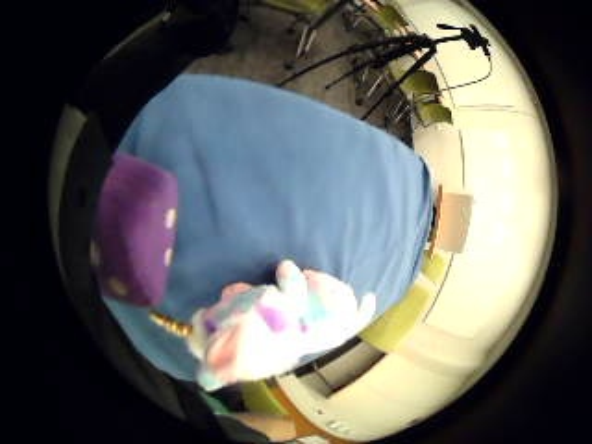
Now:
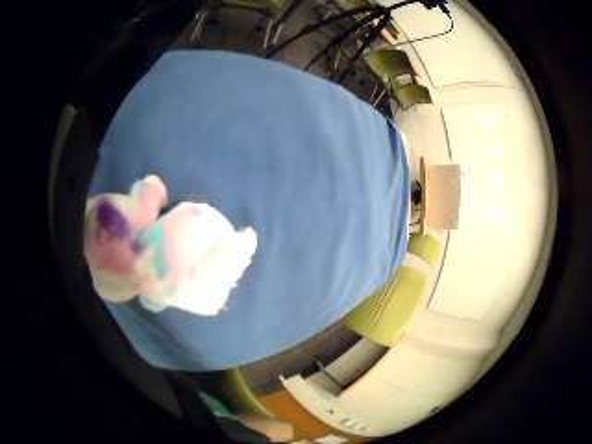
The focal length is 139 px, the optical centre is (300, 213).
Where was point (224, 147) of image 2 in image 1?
[333, 219]
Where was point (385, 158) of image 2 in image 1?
[418, 200]
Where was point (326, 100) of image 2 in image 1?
[392, 164]
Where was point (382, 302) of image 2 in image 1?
[388, 314]
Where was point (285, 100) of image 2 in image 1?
[371, 171]
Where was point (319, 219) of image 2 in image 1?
[374, 263]
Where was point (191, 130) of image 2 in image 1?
[309, 204]
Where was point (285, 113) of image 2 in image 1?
[370, 185]
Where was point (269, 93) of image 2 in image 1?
[362, 165]
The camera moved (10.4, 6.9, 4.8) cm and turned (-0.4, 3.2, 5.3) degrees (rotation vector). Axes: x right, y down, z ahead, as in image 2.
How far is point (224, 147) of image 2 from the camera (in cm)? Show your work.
In image 1: (333, 219)
Lens distortion: too large to triangulate
Estimated depth ≈ 11.8 cm
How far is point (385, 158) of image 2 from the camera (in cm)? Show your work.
In image 1: (418, 200)
Lens distortion: too large to triangulate
Estimated depth ≈ 27.4 cm
